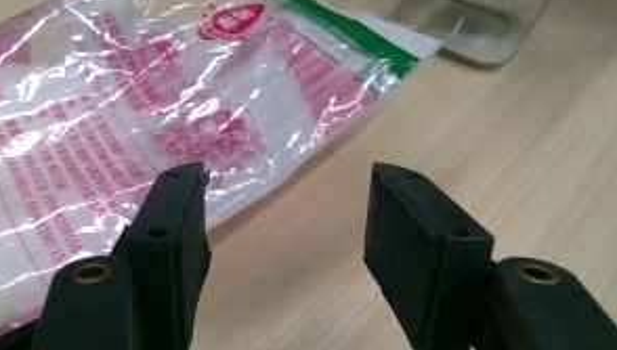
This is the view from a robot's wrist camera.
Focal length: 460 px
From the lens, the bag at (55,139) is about fifteen centimetres away.
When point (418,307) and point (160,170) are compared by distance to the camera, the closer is point (418,307).
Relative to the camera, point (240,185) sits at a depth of fifteen centimetres.
